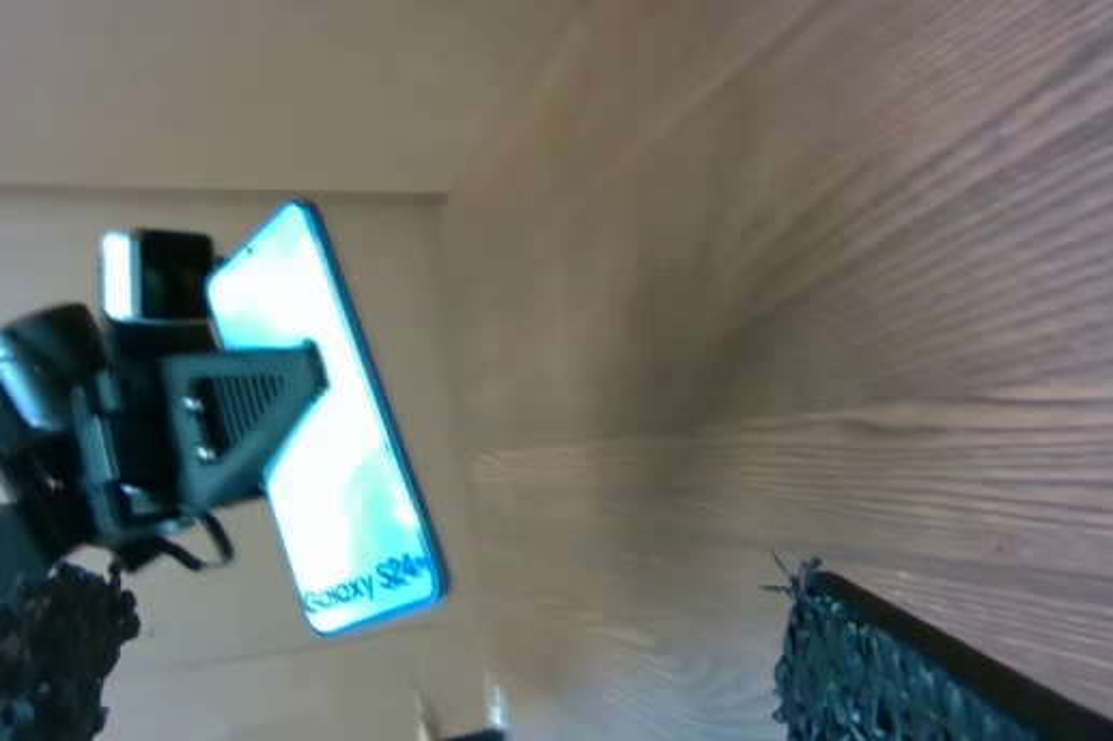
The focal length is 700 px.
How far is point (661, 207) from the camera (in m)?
0.51
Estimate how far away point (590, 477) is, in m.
0.65
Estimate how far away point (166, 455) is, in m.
0.29
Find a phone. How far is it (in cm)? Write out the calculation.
Pixel: (339, 481)
Opposite edges: (256, 234), (384, 618)
Size in pixels = √((384 - 256)² + (618 - 234)²) = 405 px
True size ≈ 15.2 cm
Distance from the camera = focal length · true size / size in pixels = 700 · 15.2 / 405 = 26.3 cm
